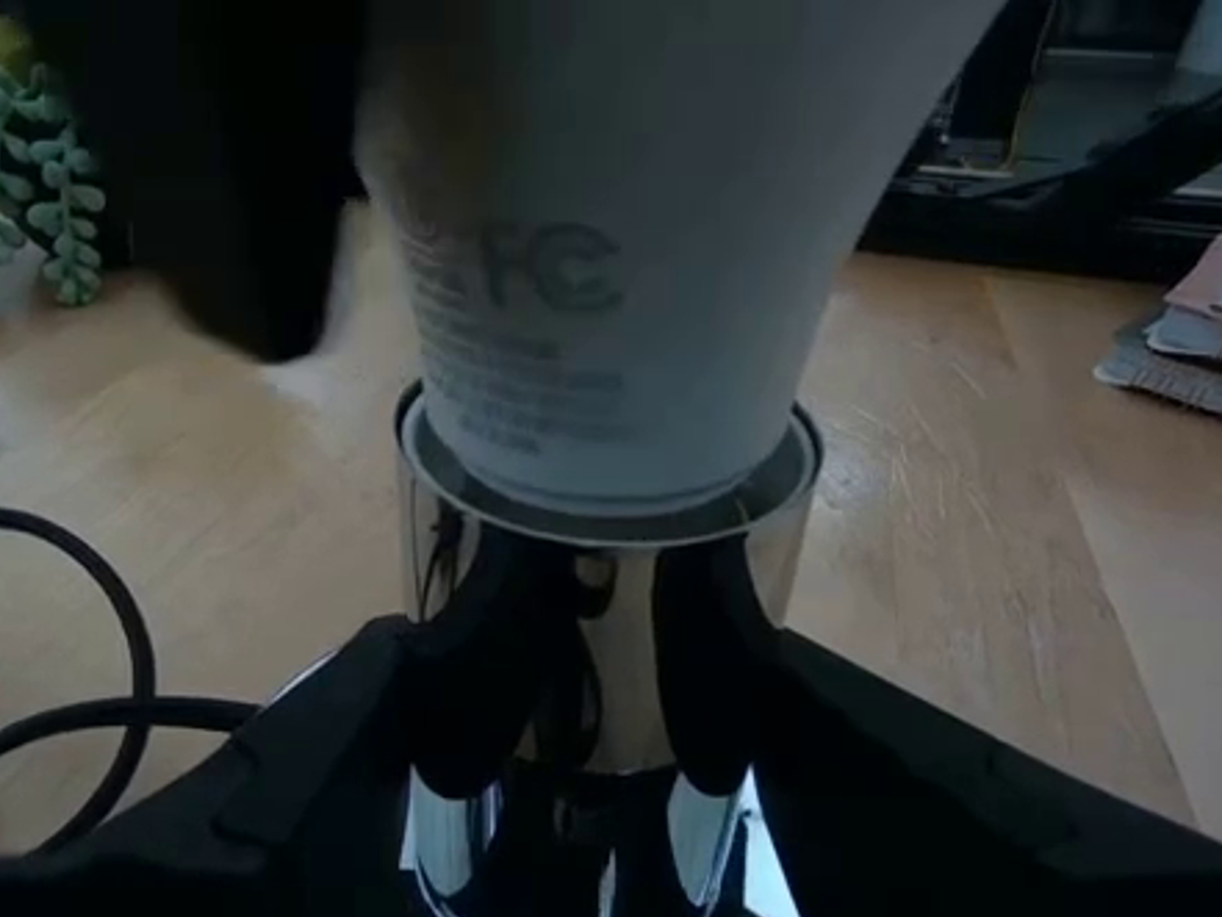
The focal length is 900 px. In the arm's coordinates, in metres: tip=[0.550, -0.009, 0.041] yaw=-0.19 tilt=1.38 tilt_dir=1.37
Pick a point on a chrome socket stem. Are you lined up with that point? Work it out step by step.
Chrome socket stem: pixel (577, 802)
Where the gripper would land if lowered straight down: (549, 881)
Offset right in the image ≈ -0.002 m
Offset up in the image ≈ -0.021 m (measured in the arm's xy plane; from this camera angle, the point appears above the landing spot)
Image right, in the arm's axes = (cos(yaw), sin(yaw)) = (cos(-0.19), sin(-0.19)) = (0.982, -0.189)
Image up, in the arm's axes = (-sin(yaw), cos(yaw)) = (0.189, 0.982)
Move = offset right × image right + offset up × image up = -0.002 × (0.982, -0.189) + (-0.021) × (0.189, 0.982) = (-0.006, -0.020) m
Target = tip + move = (0.550, -0.009) + (-0.006, -0.020) = (0.544, -0.029) m
Distance to move = √((-0.006)² + (-0.020)²) = 0.021 m
Lined up (within 0.02 m)? 0.021 ≥ 0.02, so no
